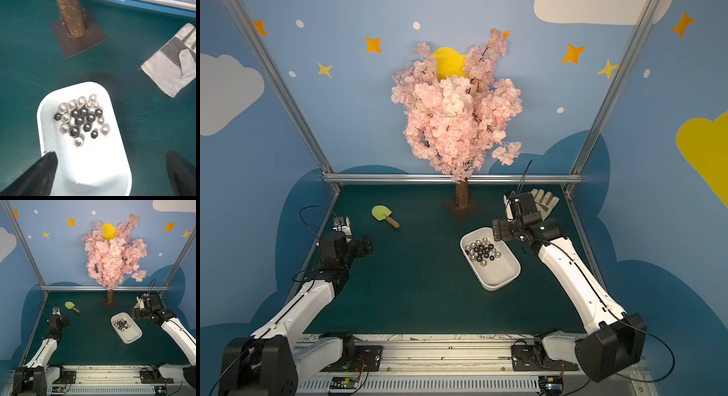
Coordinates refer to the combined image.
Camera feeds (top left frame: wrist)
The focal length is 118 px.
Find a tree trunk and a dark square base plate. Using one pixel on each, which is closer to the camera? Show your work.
Tree trunk: pixel (71, 15), depth ≈ 30.7 cm
Dark square base plate: pixel (79, 41), depth ≈ 38.6 cm
Comparison: 30.7 < 38.6
Answer: tree trunk
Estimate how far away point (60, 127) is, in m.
0.309
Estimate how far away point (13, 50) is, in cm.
37.2
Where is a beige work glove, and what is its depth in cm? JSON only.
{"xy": [181, 61], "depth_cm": 37.8}
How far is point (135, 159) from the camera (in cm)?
30.6
